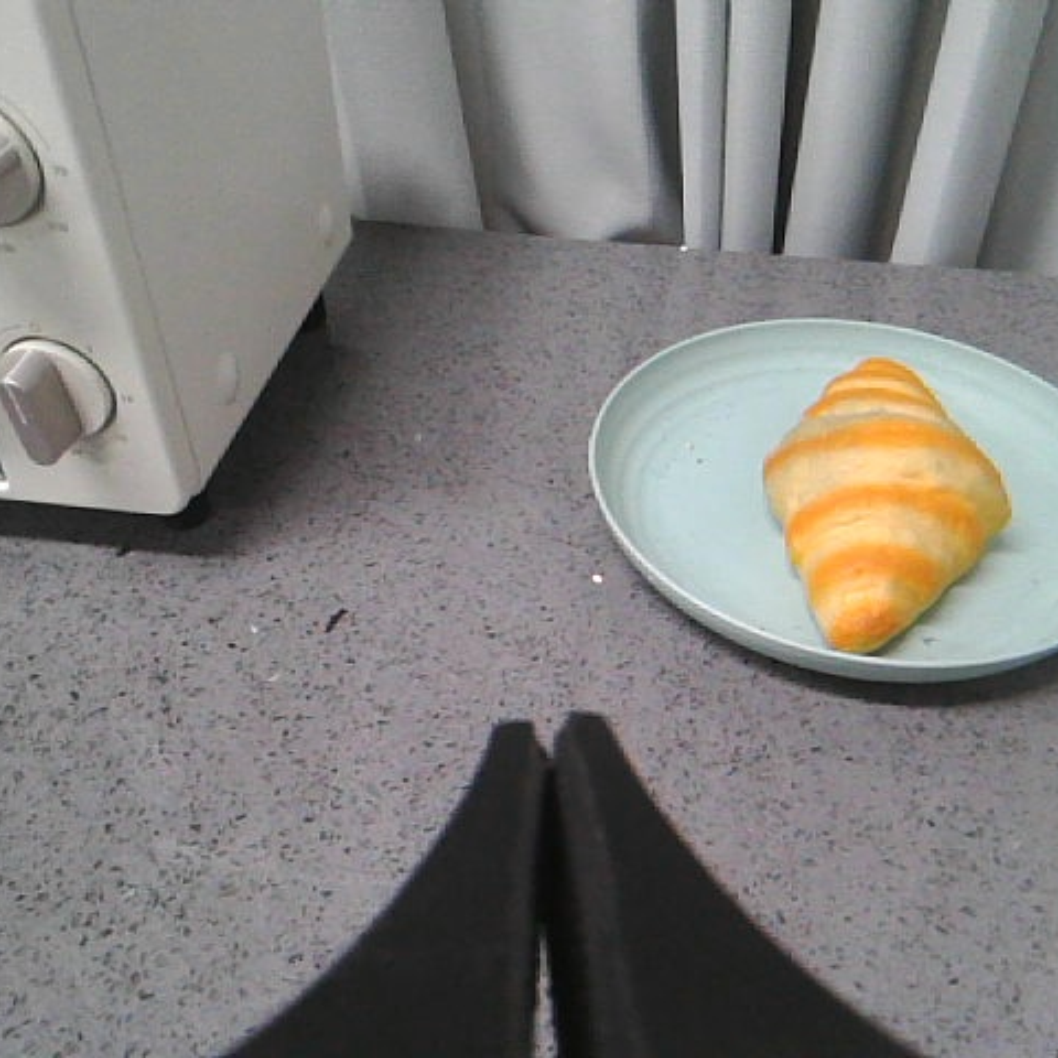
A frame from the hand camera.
Operator: If the right half of the photo were blacked out, could you still see the plate @ x=688, y=428?
Robot: no
Operator: If the plate @ x=688, y=428 were dragged vertically to the bottom of the photo, would the bottom-right quarter contain it?
Robot: yes
